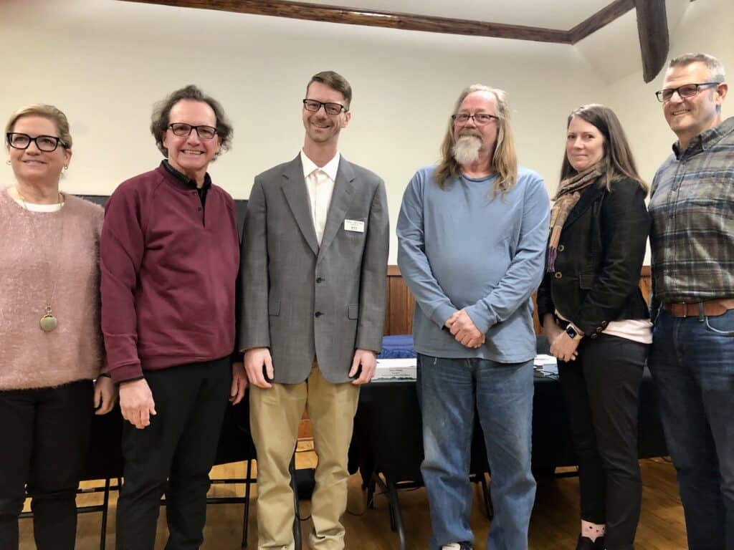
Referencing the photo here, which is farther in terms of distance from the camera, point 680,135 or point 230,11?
point 230,11

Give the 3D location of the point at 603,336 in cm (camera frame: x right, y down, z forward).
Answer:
(86, 23, 190)

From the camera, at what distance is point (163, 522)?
2555 mm

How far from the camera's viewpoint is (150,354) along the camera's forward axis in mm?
1595

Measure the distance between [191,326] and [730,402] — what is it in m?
1.75

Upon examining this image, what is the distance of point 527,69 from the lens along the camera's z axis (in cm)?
512

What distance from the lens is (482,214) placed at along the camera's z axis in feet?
6.10

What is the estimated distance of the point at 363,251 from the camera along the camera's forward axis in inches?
75.0

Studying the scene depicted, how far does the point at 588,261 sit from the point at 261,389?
1280 mm

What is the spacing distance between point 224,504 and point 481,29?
4464 mm

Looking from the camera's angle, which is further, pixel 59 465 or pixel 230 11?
pixel 230 11

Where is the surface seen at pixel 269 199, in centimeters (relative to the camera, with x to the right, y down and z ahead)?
(-35, -27, 187)

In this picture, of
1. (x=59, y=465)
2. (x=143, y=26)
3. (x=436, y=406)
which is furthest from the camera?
(x=143, y=26)

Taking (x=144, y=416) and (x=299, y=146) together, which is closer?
(x=144, y=416)

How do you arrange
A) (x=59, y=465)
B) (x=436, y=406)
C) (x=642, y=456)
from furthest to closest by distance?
(x=642, y=456), (x=436, y=406), (x=59, y=465)

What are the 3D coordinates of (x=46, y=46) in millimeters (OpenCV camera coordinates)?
(-2504, -1782, 4074)

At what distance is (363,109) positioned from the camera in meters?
4.76

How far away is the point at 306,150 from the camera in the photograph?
1924mm

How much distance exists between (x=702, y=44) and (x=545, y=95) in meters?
1.36

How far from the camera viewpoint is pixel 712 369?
171cm

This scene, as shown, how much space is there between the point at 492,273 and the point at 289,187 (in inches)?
30.7

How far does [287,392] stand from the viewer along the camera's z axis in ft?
6.02

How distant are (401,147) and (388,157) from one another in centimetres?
15
